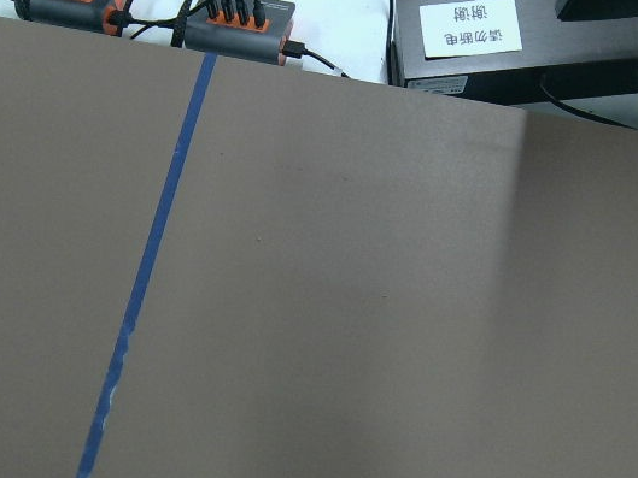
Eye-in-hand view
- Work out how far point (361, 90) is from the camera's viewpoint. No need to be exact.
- 429 mm.
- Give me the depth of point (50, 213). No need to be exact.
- 431 mm.
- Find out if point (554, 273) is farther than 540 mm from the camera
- Nope.
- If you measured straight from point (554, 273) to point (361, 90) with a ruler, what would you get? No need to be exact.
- 196 mm.
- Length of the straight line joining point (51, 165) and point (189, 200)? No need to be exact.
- 114 mm.
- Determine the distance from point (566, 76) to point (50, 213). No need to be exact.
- 434 mm.
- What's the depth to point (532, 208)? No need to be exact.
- 396 mm.
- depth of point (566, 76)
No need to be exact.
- 473 mm.
